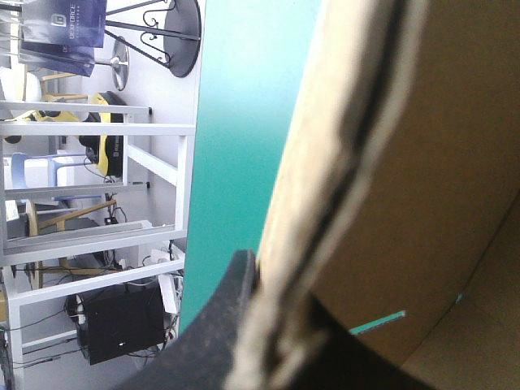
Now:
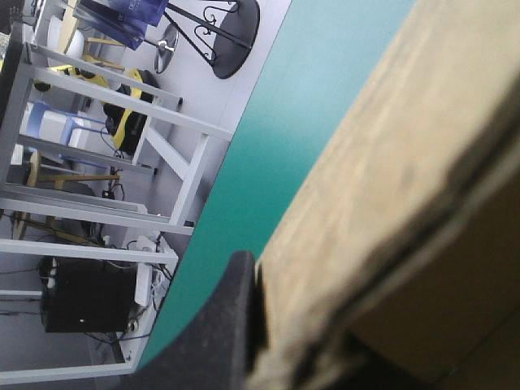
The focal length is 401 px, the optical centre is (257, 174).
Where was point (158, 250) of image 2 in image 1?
[172, 258]
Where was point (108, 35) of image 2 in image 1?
[58, 70]
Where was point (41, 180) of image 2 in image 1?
[43, 227]
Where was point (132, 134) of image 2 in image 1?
[115, 156]
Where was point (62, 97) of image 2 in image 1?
[36, 142]
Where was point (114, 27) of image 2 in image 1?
[61, 60]
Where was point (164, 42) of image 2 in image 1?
[116, 59]
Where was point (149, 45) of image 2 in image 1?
[103, 66]
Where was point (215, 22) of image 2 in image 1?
[158, 24]
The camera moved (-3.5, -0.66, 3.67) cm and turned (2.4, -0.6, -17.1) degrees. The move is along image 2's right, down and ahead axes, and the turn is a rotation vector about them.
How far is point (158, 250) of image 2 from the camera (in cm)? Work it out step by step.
Match in image 1: (172, 258)
Lens distortion: small
Without the rotation = (172, 258) rotated by (-2.4, 0.6, 17.1) degrees = (152, 247)
Parallax in x = 152 - 158 = -6 px, too small to triangulate
Depth ≈ 208.8 cm
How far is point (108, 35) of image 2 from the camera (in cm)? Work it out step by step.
Match in image 1: (58, 70)
Lens distortion: small
Without the rotation = (58, 70) rotated by (-2.4, 0.6, 17.1) degrees = (102, 36)
Parallax in x = 102 - 108 = -6 px, too small to triangulate
Depth ≈ 206.6 cm
